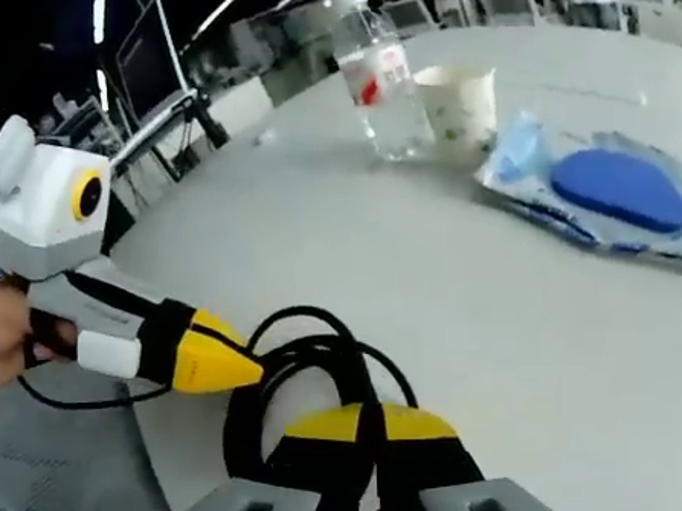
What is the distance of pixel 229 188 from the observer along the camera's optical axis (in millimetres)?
449

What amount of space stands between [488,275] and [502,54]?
1.803 feet

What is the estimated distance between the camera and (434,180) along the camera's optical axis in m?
0.263

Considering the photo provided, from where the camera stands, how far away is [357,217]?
10.53 inches

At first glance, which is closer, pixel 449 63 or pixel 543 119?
pixel 543 119

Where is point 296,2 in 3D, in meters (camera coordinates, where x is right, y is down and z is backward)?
(-0.801, -4.090, -4.005)

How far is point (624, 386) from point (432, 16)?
10.500 ft

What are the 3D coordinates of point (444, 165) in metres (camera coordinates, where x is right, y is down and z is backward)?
(0.092, -0.082, -0.272)

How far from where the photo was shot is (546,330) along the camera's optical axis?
137mm

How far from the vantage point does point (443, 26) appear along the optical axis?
8.124 ft

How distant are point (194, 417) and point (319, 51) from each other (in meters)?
5.252

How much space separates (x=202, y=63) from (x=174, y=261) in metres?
5.215

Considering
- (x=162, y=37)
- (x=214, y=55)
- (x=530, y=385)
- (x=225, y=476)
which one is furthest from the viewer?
(x=214, y=55)

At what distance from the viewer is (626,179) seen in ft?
0.519

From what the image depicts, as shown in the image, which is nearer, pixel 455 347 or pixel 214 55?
pixel 455 347

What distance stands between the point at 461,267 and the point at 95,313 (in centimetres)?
20.6

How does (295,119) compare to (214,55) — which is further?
(214,55)

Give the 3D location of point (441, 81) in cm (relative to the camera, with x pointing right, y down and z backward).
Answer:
(8.5, -15.4, -24.4)

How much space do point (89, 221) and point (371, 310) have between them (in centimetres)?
18.1

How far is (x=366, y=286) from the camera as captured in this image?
211mm

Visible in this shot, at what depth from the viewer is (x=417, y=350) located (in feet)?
0.536

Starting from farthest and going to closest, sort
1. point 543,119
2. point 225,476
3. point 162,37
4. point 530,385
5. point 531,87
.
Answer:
point 162,37
point 531,87
point 543,119
point 225,476
point 530,385

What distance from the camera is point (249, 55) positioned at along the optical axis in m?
4.339
